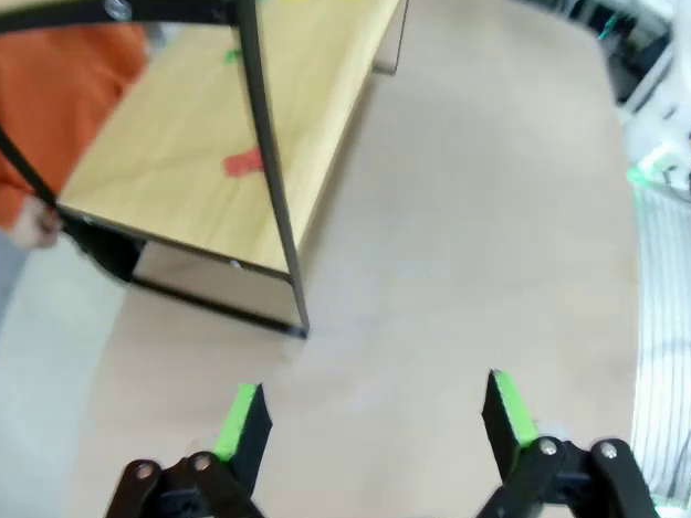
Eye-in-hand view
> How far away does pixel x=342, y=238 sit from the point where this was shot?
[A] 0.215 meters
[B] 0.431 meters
B
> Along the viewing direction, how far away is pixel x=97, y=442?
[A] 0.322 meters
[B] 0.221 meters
A
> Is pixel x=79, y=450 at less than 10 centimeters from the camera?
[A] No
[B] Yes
A
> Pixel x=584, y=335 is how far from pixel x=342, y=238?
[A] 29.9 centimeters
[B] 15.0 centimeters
A
